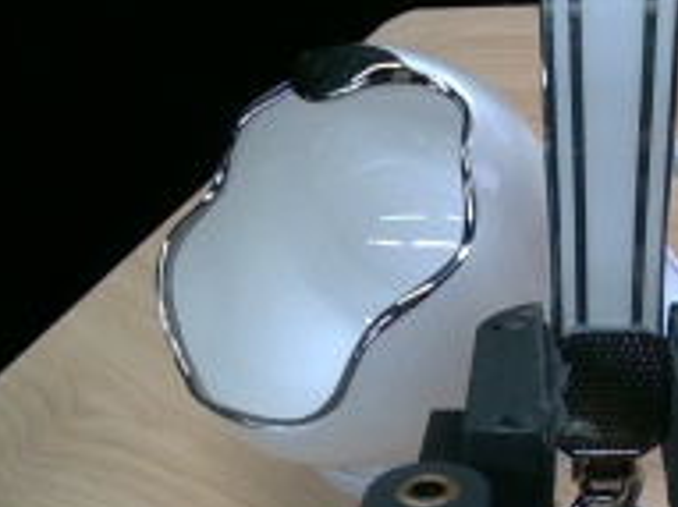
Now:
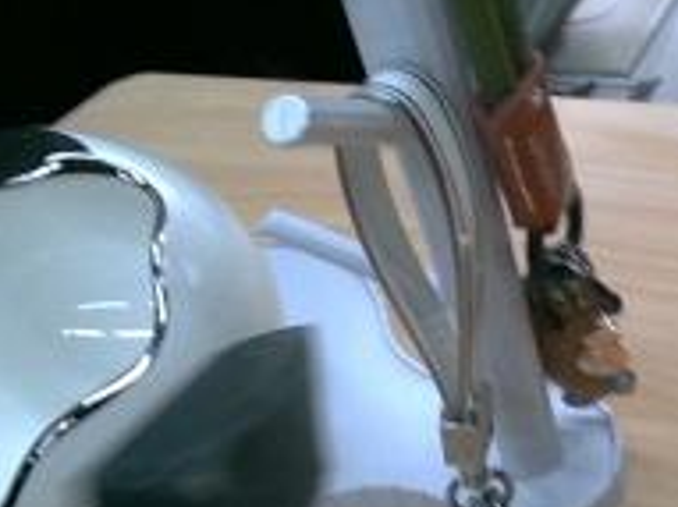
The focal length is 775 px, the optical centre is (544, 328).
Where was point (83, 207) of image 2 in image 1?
[392, 118]
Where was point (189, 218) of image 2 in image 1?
[490, 123]
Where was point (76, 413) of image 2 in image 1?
[392, 310]
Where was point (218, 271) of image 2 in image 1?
[513, 178]
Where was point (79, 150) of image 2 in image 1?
[393, 61]
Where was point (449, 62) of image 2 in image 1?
out of view
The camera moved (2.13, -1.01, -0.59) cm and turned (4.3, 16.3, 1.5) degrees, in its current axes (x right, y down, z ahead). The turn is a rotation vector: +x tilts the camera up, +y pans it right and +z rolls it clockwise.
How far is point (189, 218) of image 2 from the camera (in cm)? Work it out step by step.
In image 1: (490, 123)
Lens distortion: small
Without the rotation = (490, 123) rotated by (-4.3, -16.3, -1.5) degrees = (256, 178)
Parallax in x = 256 - 189 = 67 px
Pixels from centre = 256 - 544 = -288 px
Depth = (focal length * move right - pixels from centre * move ahead) / parallax = (775 * 2.13 - (-288) * (-0.59)) / 67 = (1650.75 - 169.92) / 67 = 1480.83 / 67 = 22.1 cm
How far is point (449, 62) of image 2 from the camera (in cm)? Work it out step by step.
In image 1: out of view, so can't triangulate
Estimated depth ~ 14.6 cm
